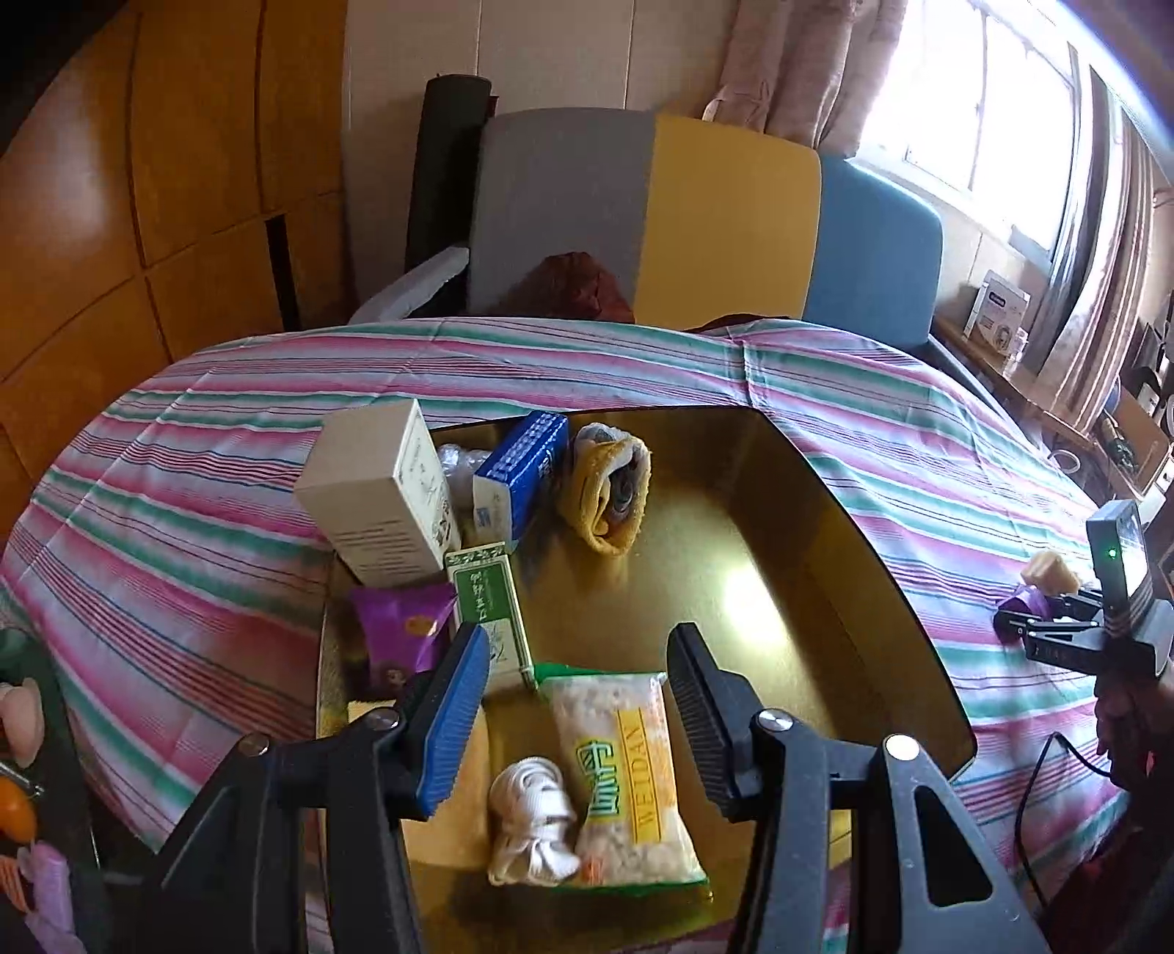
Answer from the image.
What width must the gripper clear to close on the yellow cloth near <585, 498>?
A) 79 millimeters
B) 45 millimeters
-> B
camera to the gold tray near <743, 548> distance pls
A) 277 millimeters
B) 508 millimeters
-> A
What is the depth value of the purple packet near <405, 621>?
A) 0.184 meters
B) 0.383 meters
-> A
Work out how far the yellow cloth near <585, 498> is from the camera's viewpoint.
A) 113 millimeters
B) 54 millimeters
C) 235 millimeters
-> C
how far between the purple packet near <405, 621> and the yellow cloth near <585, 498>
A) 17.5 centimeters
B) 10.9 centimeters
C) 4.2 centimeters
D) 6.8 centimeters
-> B
